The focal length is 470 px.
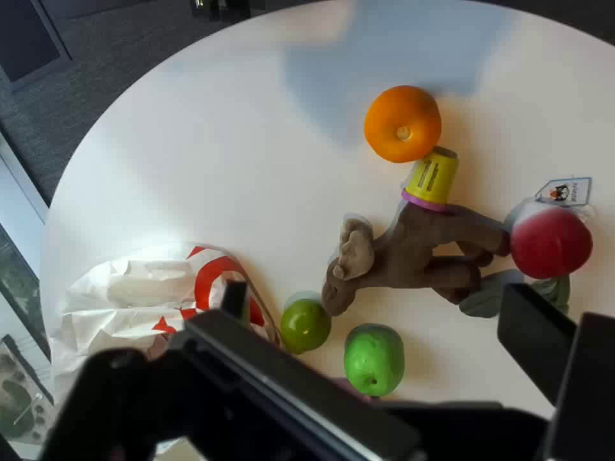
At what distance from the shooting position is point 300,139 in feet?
1.78

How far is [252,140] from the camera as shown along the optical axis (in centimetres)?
55.2

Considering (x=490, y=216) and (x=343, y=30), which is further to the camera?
(x=490, y=216)

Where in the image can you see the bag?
[132,301]

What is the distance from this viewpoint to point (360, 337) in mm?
599

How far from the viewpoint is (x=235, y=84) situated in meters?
0.53

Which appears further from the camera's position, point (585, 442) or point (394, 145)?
point (394, 145)

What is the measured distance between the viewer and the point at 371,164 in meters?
0.54

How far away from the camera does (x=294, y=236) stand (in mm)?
594

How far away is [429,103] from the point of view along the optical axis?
475 mm

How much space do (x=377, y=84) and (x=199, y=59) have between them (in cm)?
20.0

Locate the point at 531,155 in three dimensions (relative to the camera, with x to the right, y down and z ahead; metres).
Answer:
(0.236, -0.079, 0.508)

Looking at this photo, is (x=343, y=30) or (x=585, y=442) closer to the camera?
(x=585, y=442)

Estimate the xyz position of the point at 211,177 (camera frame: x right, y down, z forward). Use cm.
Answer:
(-12.0, -6.6, 58.0)

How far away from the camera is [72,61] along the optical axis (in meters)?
1.43

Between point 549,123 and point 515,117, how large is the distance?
3.4 centimetres

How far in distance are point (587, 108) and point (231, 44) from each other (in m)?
0.37

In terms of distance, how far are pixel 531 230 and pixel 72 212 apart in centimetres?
57.4
